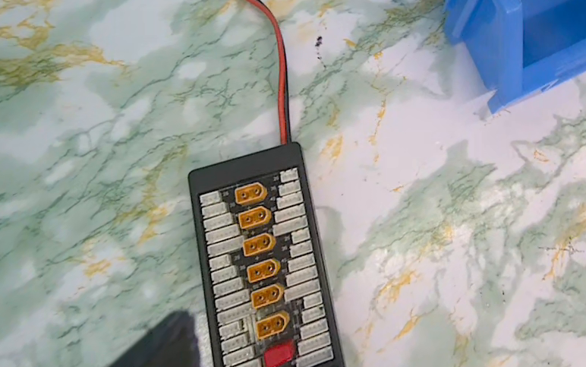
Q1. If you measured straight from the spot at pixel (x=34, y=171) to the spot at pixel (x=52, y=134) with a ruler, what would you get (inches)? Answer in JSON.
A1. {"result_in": 0.9}

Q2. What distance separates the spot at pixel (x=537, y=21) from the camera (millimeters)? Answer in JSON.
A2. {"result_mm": 351}

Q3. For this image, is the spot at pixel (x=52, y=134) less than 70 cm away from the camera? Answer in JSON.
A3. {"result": true}

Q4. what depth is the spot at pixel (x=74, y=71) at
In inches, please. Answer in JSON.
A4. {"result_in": 14.9}

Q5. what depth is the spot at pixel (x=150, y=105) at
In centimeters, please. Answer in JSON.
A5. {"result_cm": 37.1}

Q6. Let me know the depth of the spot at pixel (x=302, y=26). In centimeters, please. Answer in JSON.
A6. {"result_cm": 36.8}

